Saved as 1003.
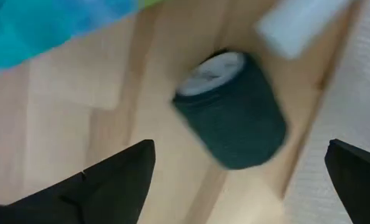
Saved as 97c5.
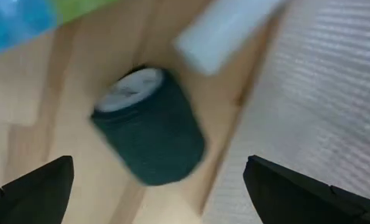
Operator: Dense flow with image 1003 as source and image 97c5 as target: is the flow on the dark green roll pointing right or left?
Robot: Left.
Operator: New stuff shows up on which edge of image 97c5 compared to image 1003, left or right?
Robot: Right.
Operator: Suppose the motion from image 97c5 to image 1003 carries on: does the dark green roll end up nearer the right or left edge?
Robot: Right.
